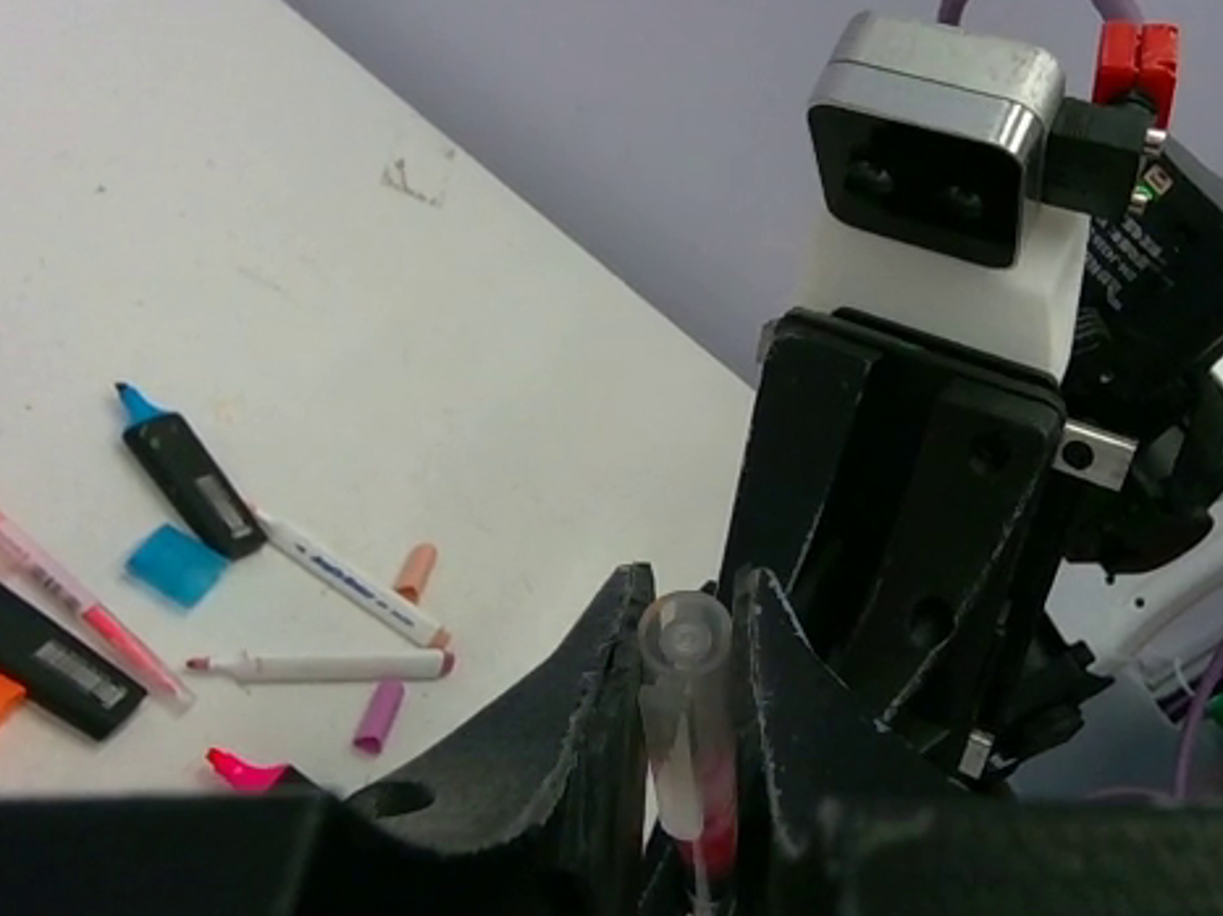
When the bright pink cap at [242, 770] is dragged toward the photo's centre, which side of it leads, right or left?
right
Is a leftward move in the image the correct choice for getting from the blue cap at [169, 562] to the small peach cap at [415, 573]?
no
